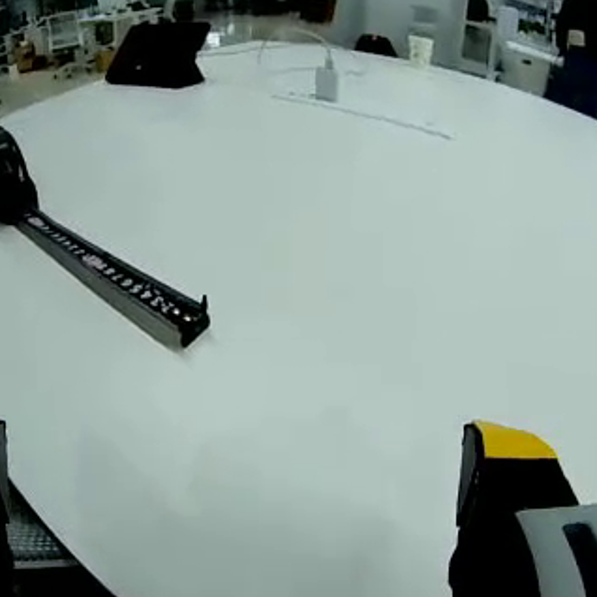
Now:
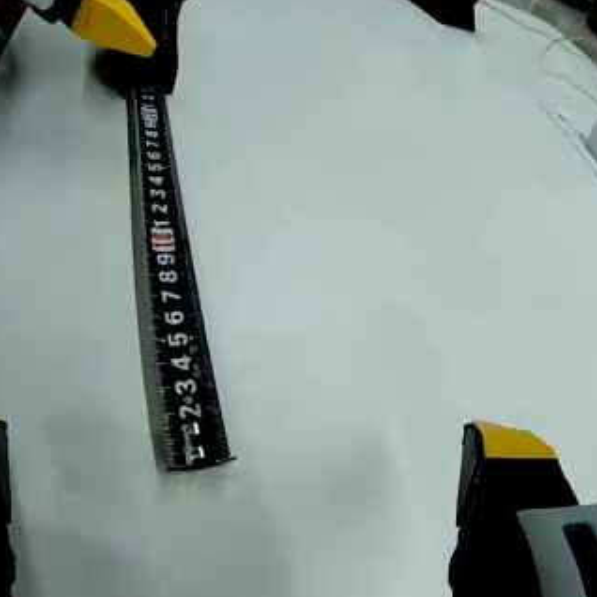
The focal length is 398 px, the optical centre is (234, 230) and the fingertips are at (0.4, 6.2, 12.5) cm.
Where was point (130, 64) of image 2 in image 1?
[4, 199]
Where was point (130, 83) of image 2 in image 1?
[8, 213]
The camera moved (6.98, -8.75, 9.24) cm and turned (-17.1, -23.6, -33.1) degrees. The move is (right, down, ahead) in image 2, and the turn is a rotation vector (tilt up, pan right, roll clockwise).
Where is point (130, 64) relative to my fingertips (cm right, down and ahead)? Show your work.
Match in image 1: (4, 199)
Lens distortion: too large to triangulate
Depth by eye ≈ 24.5 cm
Right of the camera ≈ -7.0 cm
Down from the camera ≈ -11.2 cm
From the fingertips = (right, down, depth) - fingertips = (-7.0, -11.2, 24.5) - (0.4, 6.2, 12.5) = (-7.4, -17.4, 12.0) cm
Between the fingers? no
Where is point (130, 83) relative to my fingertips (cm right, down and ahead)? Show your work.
Match in image 1: (8, 213)
Lens distortion: too large to triangulate
Depth by eye ≈ 25.3 cm
Right of the camera ≈ -7.1 cm
Down from the camera ≈ -10.1 cm
From the fingertips = (right, down, depth) - fingertips = (-7.1, -10.1, 25.3) - (0.4, 6.2, 12.5) = (-7.5, -16.3, 12.8) cm
Between the fingers? no
